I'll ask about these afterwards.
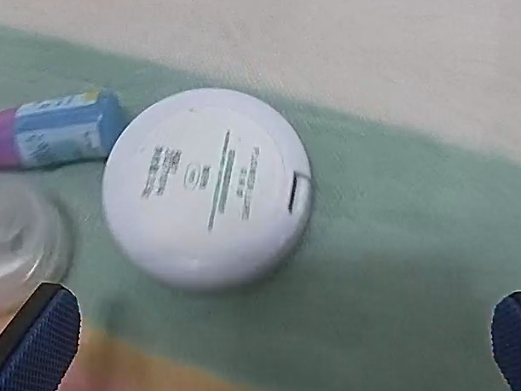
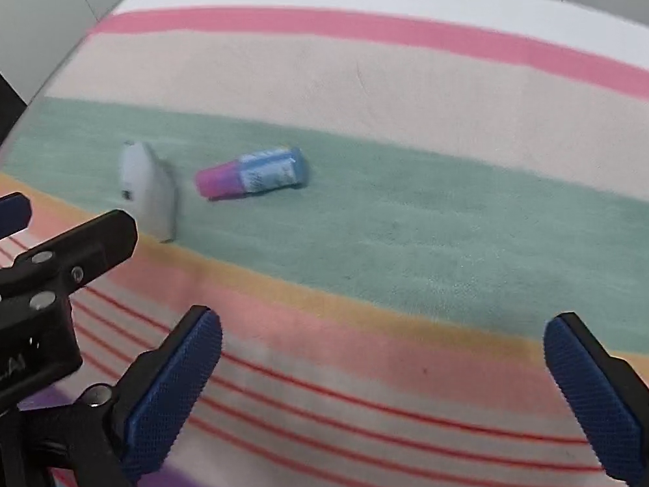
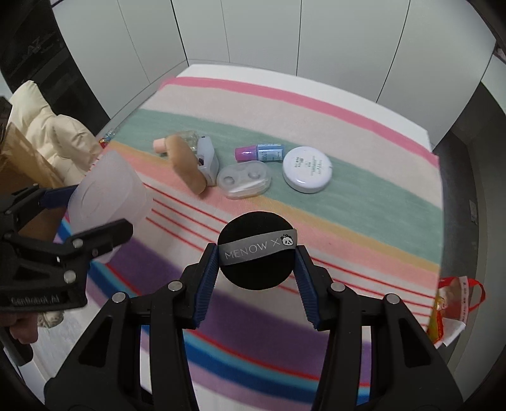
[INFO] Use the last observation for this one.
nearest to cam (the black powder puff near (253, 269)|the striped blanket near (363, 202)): the black powder puff
